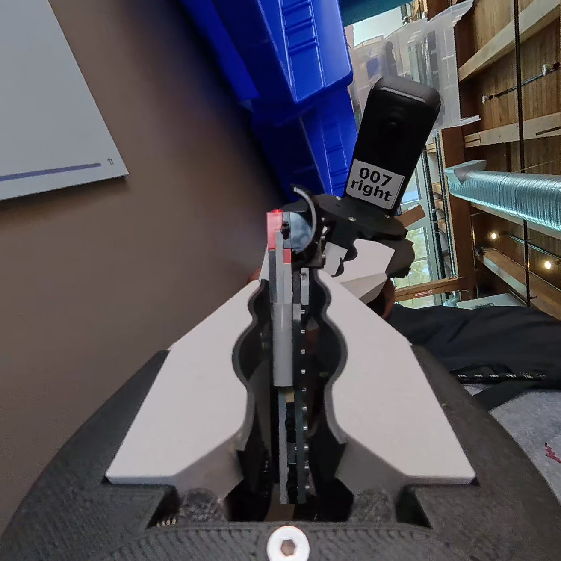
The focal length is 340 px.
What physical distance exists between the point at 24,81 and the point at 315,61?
264 millimetres

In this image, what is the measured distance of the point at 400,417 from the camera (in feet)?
0.235

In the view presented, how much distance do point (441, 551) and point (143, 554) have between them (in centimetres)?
4.3

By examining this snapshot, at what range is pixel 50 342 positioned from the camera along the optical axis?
98 millimetres

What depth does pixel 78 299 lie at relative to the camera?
0.112 m

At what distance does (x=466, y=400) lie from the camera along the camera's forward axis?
76 mm

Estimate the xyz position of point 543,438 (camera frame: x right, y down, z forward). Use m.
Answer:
(0.208, 0.126, 0.255)

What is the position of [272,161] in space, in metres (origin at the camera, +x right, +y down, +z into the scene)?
(-0.007, -0.123, 0.384)

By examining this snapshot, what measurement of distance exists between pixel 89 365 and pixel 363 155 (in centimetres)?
22.3

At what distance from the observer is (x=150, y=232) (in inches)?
6.25

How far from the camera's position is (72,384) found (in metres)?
0.101

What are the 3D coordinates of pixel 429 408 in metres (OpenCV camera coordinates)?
(0.033, 0.029, 0.074)

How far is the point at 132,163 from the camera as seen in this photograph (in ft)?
0.520

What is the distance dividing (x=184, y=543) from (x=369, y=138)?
0.828ft

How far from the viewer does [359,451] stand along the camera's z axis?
0.064m

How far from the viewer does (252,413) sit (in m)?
0.073

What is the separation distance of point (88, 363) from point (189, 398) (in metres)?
0.050
